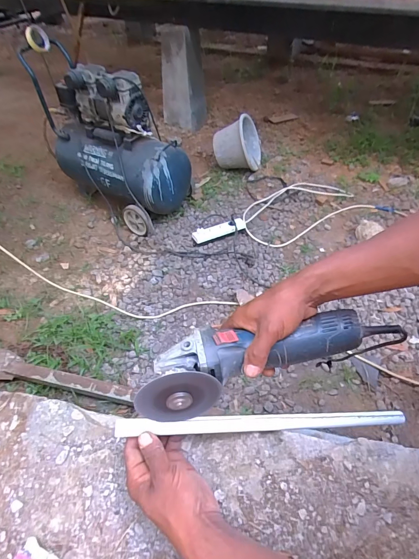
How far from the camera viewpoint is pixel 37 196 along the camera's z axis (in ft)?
5.439

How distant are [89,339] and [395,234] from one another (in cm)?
96.4

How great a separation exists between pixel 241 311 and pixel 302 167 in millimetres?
1648

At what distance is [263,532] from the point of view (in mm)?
380

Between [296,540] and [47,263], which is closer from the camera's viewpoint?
[296,540]

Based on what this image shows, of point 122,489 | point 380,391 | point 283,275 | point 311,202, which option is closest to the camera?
point 122,489

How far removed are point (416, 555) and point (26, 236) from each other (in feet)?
5.200

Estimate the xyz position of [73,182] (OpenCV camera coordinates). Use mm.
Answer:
(-697, -497, 1689)

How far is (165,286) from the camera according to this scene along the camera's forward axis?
1.264 m

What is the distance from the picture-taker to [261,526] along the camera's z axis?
15.10 inches

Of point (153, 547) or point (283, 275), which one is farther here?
point (283, 275)

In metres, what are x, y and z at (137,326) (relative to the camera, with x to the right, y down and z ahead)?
(-0.244, 0.161, 1.117)

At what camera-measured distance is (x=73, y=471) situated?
428mm

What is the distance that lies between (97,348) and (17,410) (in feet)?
1.934

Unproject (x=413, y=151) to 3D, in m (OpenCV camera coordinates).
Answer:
(1.115, -0.701, 1.800)

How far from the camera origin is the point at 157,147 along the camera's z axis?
4.250 ft

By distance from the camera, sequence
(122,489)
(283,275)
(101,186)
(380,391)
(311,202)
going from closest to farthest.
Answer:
(122,489)
(380,391)
(283,275)
(101,186)
(311,202)

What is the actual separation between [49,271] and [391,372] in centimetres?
128.5

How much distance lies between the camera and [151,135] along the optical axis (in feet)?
4.446

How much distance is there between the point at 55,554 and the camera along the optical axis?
0.374 meters

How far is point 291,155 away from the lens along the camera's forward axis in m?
1.901

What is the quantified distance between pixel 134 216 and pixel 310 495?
1.218 meters

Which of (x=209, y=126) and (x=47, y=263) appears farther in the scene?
(x=209, y=126)
